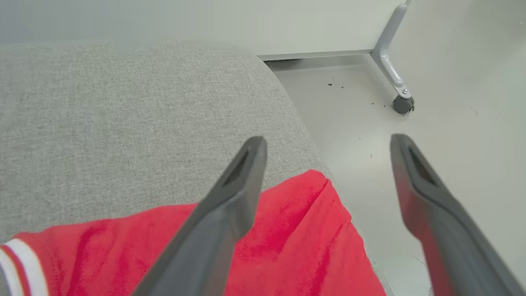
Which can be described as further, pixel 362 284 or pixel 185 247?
pixel 362 284

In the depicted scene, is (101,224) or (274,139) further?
(274,139)

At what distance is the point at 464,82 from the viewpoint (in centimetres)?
117.8

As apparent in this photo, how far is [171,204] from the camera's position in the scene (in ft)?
0.804

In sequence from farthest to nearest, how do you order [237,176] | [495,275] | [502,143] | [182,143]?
[502,143] > [182,143] > [237,176] > [495,275]

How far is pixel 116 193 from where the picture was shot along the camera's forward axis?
0.243m

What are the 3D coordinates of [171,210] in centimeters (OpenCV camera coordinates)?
(-5.6, 3.9, 21.4)

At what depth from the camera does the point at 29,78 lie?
11.34 inches

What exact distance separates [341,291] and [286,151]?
5.10 inches

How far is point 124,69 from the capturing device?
0.318 metres

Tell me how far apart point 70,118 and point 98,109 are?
2.1cm

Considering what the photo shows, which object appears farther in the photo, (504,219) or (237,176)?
(504,219)

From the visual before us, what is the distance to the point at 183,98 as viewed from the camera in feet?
1.018

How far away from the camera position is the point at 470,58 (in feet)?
4.196

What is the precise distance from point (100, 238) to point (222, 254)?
15.6 centimetres

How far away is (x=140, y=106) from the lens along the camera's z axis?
29.3 cm

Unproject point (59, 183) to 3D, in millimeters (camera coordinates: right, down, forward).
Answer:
(-136, 24, 239)

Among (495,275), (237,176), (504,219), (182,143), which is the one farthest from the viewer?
(504,219)

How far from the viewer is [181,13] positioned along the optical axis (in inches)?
25.66

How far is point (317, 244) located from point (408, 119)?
89.8 centimetres

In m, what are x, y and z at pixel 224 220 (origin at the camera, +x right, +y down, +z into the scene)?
(-0.009, 0.018, 0.082)

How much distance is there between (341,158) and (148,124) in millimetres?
575

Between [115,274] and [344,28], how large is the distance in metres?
0.808
